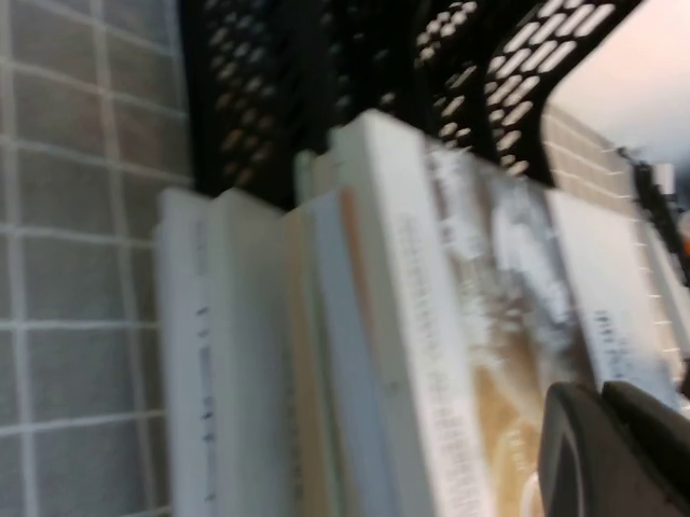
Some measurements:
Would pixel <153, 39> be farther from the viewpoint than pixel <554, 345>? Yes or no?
yes
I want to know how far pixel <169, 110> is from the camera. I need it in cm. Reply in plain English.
I'd estimate 38.0 centimetres.
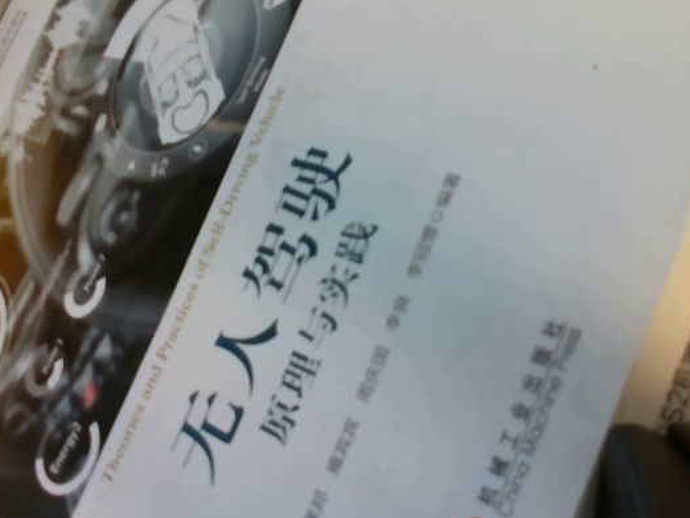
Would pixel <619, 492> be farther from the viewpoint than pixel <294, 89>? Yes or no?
no
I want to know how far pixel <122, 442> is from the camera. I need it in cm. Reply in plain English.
I'd estimate 18.9 centimetres.
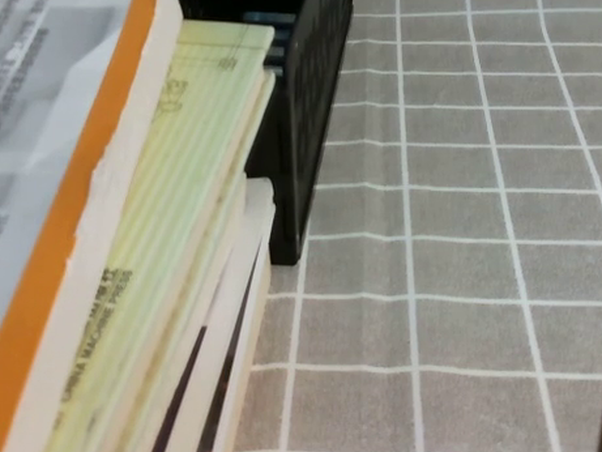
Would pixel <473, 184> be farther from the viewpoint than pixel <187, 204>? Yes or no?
yes
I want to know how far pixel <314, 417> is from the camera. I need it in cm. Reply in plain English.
I'd estimate 30.3 centimetres.
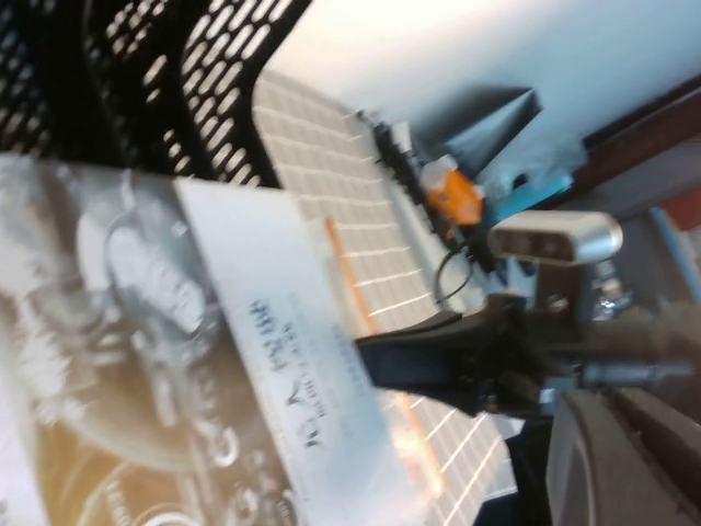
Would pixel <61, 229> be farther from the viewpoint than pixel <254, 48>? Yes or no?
no
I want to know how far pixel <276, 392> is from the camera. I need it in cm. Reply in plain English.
I'd estimate 30.4 centimetres.
